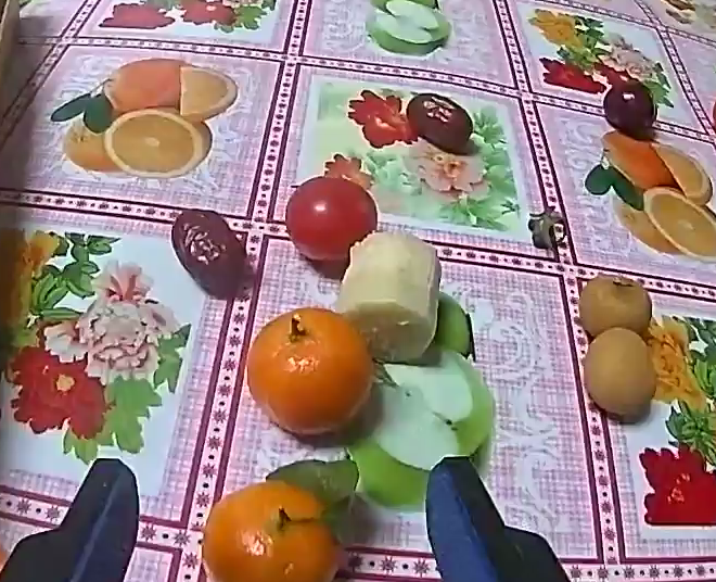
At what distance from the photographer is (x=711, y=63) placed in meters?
0.406

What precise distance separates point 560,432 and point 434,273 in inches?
2.64

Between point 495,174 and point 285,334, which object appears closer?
point 285,334

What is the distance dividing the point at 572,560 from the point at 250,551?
0.098 meters

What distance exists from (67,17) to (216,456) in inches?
10.88

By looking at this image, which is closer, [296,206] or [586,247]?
[296,206]

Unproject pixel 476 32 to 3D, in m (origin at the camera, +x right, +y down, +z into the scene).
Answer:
(0.072, -0.150, 0.368)

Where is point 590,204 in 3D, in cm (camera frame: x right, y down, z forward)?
(10.5, -3.9, 28.7)

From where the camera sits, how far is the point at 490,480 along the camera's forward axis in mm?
196

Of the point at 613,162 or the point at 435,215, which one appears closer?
the point at 435,215

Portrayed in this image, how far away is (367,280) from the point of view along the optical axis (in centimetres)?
20.3

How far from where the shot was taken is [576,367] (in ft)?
0.750

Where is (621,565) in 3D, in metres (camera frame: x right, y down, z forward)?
(0.082, 0.082, 0.181)

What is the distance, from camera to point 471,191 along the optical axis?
280mm

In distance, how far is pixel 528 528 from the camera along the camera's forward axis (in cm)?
18.6

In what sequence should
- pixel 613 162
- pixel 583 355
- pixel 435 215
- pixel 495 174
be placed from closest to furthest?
pixel 583 355 → pixel 435 215 → pixel 495 174 → pixel 613 162

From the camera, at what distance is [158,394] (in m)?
0.198

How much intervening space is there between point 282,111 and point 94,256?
0.375 feet

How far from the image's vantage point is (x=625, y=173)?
1.007 feet

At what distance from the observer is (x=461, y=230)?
264 mm

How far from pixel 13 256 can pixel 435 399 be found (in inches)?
6.23

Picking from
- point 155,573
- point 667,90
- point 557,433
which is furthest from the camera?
point 667,90

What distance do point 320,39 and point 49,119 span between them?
0.489ft
